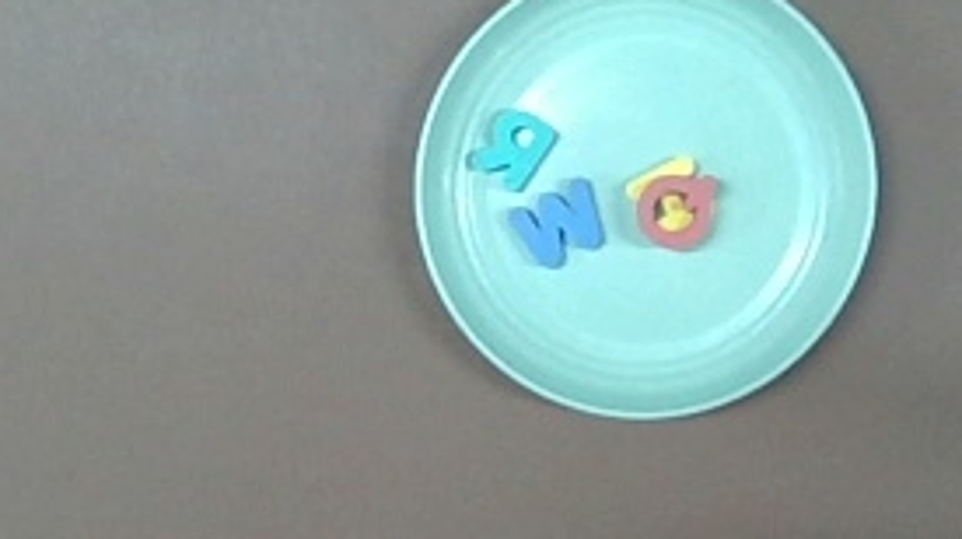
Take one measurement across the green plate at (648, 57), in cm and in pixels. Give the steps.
Physical size ≈ 20.0 cm
Edges: (418, 187), (876, 187)
Apparent size = 876 - 418 = 458 px
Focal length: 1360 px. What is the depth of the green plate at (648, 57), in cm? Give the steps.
Distance = focal length × physical size / apparent size = 1360 × 20.0 / 458 = 59.4 cm
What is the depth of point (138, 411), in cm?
64.4
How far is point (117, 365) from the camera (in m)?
0.642
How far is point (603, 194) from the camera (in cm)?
61.3
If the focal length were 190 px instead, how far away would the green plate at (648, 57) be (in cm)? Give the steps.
Distance = focal length × physical size / apparent size = 190 × 20.0 / 458 = 8.3 cm
